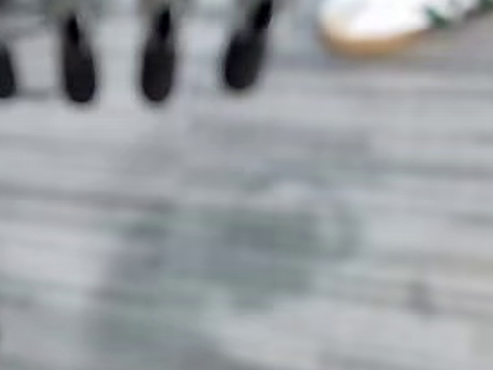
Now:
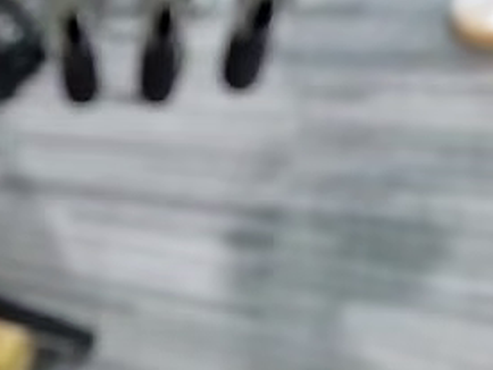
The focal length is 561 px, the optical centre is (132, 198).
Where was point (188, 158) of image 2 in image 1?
[85, 154]
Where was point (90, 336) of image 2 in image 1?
out of view
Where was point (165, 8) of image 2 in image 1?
on the gripper
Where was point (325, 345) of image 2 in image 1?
[211, 329]
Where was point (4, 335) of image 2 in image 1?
out of view
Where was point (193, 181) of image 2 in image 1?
[90, 177]
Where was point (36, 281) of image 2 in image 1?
out of view
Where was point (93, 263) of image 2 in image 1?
out of view
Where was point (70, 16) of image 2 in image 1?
on the gripper
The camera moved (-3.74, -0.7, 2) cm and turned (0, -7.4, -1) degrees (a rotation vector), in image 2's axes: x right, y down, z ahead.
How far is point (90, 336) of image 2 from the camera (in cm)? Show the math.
In image 1: out of view, so can't triangulate
Depth by eye ≈ 68.2 cm
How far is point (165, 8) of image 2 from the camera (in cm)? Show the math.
In image 1: it moves with the camera, so can't triangulate
Depth by eye ≈ 15.3 cm
